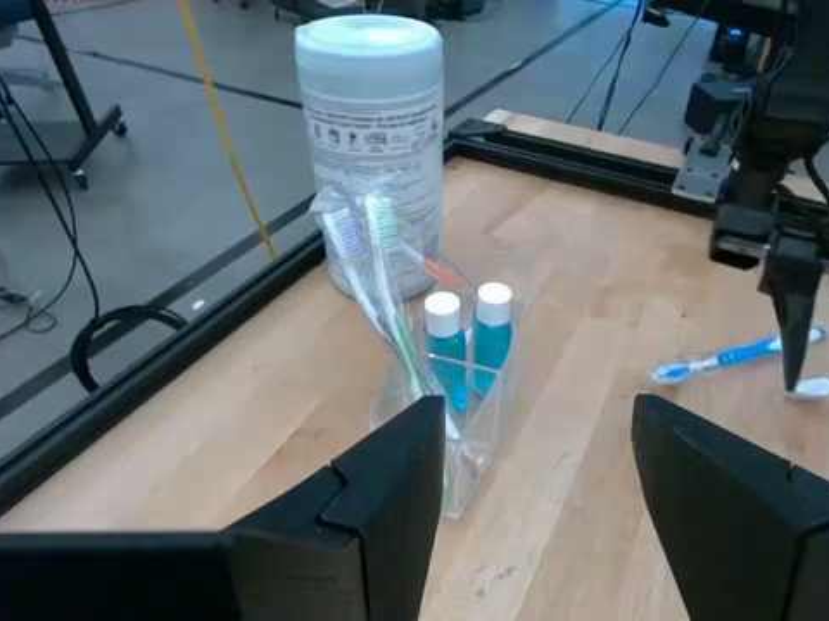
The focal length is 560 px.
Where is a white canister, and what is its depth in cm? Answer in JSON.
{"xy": [367, 54], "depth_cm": 36.9}
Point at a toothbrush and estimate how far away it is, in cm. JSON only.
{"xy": [677, 371], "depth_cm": 44.2}
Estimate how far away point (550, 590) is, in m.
0.312
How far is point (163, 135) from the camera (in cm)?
272.9
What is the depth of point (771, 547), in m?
0.063
